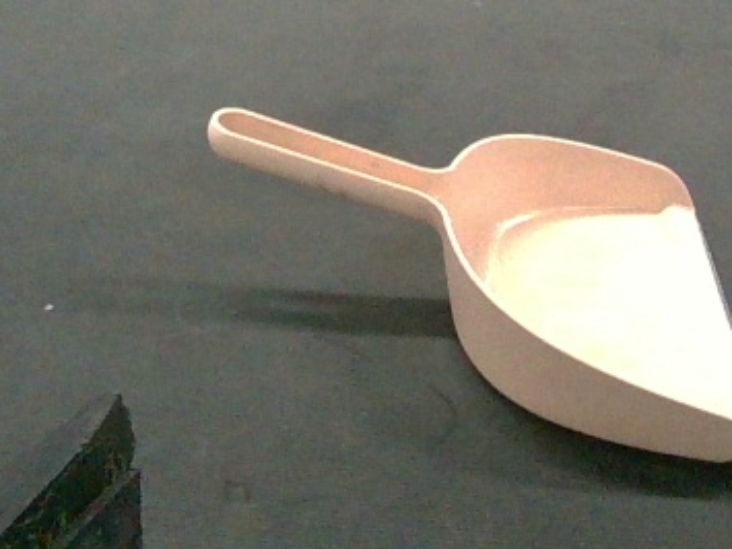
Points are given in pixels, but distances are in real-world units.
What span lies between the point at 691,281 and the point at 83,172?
413mm

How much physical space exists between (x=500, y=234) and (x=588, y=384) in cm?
15.3

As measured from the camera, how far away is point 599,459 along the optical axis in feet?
1.186

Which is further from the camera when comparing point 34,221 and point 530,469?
point 34,221

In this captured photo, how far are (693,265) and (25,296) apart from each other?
1.248ft

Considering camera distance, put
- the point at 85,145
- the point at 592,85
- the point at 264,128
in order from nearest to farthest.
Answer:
the point at 264,128 → the point at 85,145 → the point at 592,85

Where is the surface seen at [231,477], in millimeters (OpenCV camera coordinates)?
(-56, 84, 359)

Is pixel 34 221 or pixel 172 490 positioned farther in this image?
pixel 34 221

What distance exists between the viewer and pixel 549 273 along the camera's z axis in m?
0.469

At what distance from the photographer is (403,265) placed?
48.8cm

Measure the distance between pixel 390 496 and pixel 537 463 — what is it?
0.065m

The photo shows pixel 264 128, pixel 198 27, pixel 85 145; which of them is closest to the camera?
pixel 264 128

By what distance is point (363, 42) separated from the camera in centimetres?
84.7

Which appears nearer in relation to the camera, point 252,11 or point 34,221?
point 34,221

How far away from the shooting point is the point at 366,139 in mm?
643

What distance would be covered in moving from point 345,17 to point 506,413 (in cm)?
64.7

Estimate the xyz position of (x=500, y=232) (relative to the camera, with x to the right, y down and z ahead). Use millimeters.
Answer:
(82, -27, 499)

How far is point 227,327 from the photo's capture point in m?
0.445

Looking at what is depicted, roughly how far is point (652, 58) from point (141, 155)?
510mm

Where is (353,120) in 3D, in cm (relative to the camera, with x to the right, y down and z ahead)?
(-1.0, -12.8, 67.5)

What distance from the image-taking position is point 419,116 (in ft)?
2.254

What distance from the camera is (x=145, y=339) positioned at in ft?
1.429

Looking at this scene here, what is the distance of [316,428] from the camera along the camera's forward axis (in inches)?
15.04
